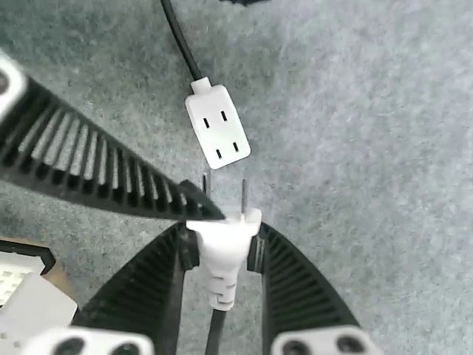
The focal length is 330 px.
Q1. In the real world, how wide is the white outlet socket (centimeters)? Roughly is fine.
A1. 3 cm

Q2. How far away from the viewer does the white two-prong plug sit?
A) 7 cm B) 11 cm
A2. B

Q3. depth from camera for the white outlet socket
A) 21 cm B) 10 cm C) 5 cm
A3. A

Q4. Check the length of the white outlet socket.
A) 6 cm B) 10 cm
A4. A

